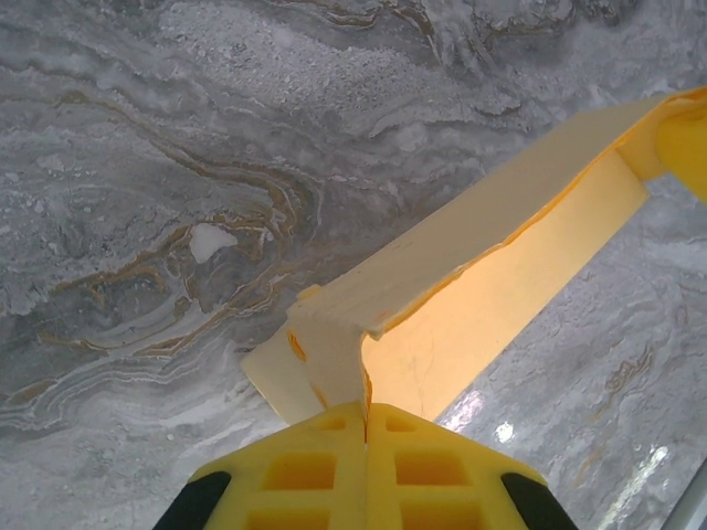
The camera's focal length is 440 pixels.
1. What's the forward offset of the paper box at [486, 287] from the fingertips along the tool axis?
The paper box at [486, 287] is 4.9 centimeters ahead.
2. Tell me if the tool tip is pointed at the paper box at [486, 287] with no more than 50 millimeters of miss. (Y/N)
Y.
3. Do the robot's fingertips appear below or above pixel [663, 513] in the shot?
The robot's fingertips appear above pixel [663, 513] in the shot.
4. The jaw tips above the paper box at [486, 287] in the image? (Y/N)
N.
